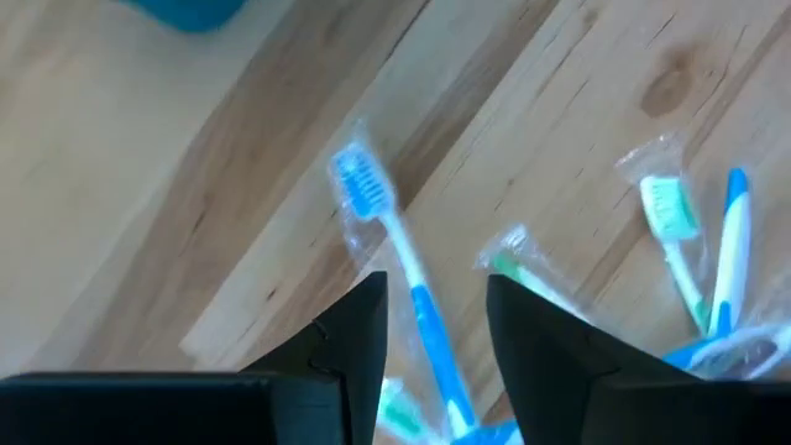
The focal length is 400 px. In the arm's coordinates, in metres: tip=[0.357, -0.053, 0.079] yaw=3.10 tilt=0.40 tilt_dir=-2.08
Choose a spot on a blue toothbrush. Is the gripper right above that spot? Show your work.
Blue toothbrush: at (396, 241)
Spot straight below the gripper: (393, 270)
Offset right in the image: about 0.001 m
Offset up in the image: about 0.012 m
Image right, in the arm's axes = (cos(yaw), sin(yaw)) = (cos(3.10), sin(3.10)) = (-0.999, 0.042)
Image up, in the arm's axes = (-sin(yaw), cos(yaw)) = (-0.042, -0.999)
Move = offset right * image right + offset up * image up = 0.001 * (-0.999, 0.042) + 0.012 * (-0.042, -0.999) = (-0.002, -0.012) m
Goal = tip + move = (0.357, -0.053) + (-0.002, -0.012) = (0.355, -0.065) m
Length of the move = sqrt((-0.002)^2 + (-0.012)^2) = 0.012 m
Lined up (within 0.02 m)? 0.012 < 0.02, so yes
